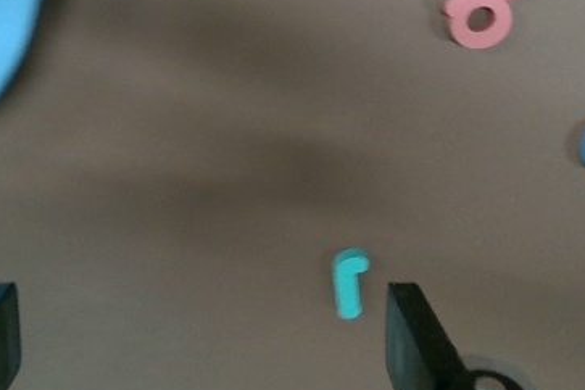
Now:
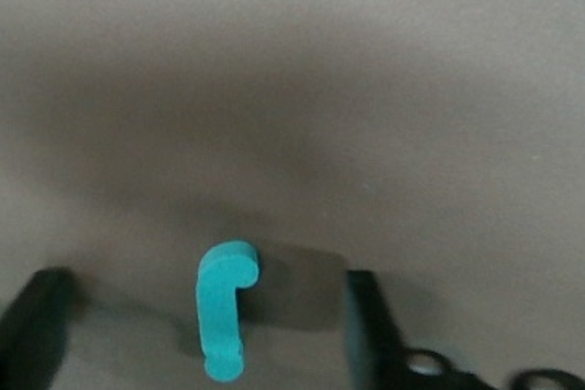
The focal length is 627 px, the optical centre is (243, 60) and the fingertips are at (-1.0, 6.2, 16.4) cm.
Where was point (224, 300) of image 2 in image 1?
[349, 278]
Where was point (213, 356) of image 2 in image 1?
[342, 307]
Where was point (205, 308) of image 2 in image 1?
[339, 282]
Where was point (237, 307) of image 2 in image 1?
[357, 281]
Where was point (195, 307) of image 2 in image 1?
[334, 281]
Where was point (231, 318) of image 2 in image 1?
[353, 287]
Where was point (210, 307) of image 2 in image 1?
[341, 282]
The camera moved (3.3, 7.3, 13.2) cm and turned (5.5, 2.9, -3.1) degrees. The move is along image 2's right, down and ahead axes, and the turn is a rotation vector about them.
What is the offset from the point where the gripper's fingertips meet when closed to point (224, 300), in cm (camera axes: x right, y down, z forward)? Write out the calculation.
In image 1: (349, 278)
Lens distortion: small
Corrected for the turn = (349, 278) rotated by (-5.5, -2.9, 3.1) degrees = (306, 351)
Parallax in x = 306 - 224 = 82 px
Pixels from centre = 306 - 243 = 63 px
Depth = (focal length · move right - pixels from centre · move ahead) / parallax = (627 · 3.3 - 63 · 13.2) / 82 = (2069.1 - 831.6) / 82 = 1237.5 / 82 = 15.1 cm
Right of the camera = (x - centre x) · depth / focal length = (224 - 243) · 15.1 / 627 = -0.5 cm
Down from the camera = (y - centre y) · depth / focal length = (300 - 60) · 15.1 / 627 = 5.8 cm
Offset = (right, down, depth) - fingertips = (-0.5, 5.8, 15.1) - (-1.0, 6.2, 16.4) = (0.5, -0.4, -1.3) cm
Between the fingers? yes
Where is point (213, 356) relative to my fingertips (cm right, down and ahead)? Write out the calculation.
In image 1: (342, 307)
Lens distortion: small
Corrected for the turn = (342, 307) rotated by (-5.5, -2.9, 3.1) degrees = (298, 382)
Parallax in x = 298 - 213 = 85 px
Pixels from centre = 298 - 243 = 55 px
Depth = (focal length · move right - pixels from centre · move ahead) / parallax = (627 · 3.3 - 55 · 13.2) / 85 = (2069.1 - 726) / 85 = 1343.1 / 85 = 15.8 cm
Right of the camera = (x - centre x) · depth / focal length = (213 - 243) · 15.8 / 627 = -0.8 cm
Down from the camera = (y - centre y) · depth / focal length = (356 - 60) · 15.8 / 627 = 7.5 cm
Offset = (right, down, depth) - fingertips = (-0.8, 7.5, 15.8) - (-1.0, 6.2, 16.4) = (0.2, 1.3, -0.6) cm
Between the fingers? maybe
